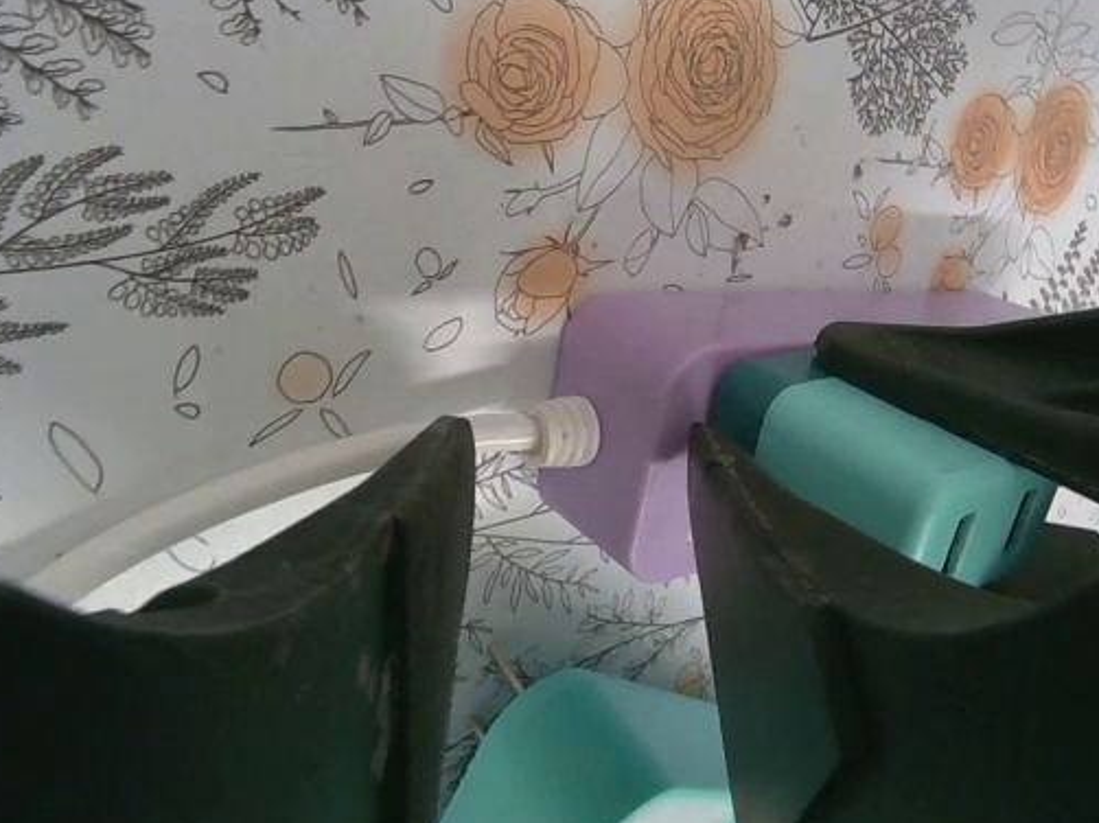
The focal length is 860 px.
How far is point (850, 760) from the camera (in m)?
0.062
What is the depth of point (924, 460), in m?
0.124
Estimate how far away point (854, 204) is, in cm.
21.2
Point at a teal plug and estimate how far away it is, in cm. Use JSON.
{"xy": [898, 478], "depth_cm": 12.3}
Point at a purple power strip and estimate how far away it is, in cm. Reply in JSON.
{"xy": [646, 357], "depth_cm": 15.1}
